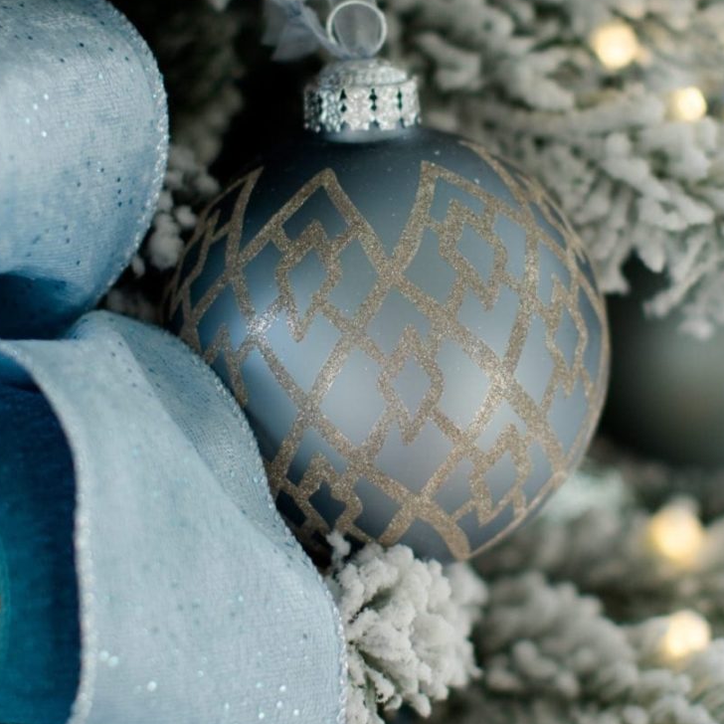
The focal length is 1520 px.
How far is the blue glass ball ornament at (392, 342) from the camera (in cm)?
37.1
